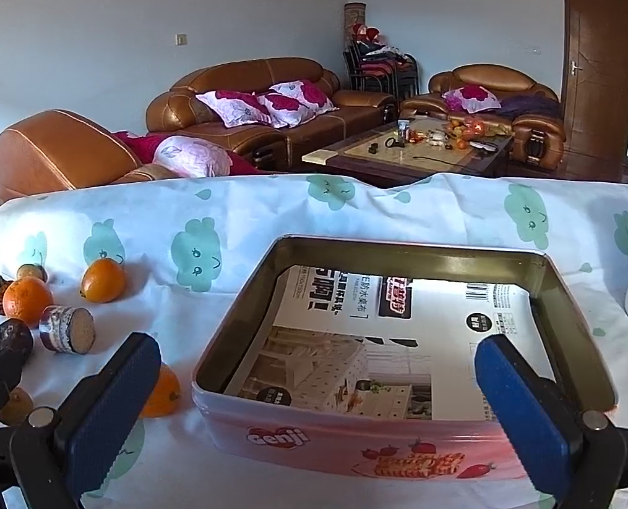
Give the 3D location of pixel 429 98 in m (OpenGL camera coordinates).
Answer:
(1.094, 1.465, -3.267)

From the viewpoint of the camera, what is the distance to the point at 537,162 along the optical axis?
2.77 metres

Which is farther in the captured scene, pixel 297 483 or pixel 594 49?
pixel 594 49

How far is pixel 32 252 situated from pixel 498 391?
40.2cm

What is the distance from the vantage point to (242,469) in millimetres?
164

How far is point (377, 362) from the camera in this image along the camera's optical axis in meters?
0.23

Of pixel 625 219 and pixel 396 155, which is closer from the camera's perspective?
pixel 625 219

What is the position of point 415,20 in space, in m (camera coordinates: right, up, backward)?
(1.167, 2.656, -3.637)

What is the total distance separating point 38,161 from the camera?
976 millimetres

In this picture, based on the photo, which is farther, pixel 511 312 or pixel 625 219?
pixel 625 219

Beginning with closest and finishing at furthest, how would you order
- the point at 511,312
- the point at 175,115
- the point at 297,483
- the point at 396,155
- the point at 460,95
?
the point at 297,483
the point at 511,312
the point at 396,155
the point at 175,115
the point at 460,95

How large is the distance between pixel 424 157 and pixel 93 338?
5.437 ft

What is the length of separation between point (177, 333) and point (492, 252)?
22.7 cm

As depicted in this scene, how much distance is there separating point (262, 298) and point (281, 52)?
3641 millimetres

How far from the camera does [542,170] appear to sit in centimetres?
279.2

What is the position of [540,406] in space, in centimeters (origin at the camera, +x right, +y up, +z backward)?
(5.0, -3.5, -6.8)

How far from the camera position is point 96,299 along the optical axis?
27.3 centimetres

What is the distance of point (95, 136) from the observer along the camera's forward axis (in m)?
1.08

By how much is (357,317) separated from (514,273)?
0.400ft

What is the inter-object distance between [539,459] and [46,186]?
4.461 feet

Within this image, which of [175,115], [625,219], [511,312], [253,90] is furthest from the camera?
[253,90]

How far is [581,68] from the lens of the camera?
2951 mm

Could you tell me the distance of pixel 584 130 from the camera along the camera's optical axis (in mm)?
3233
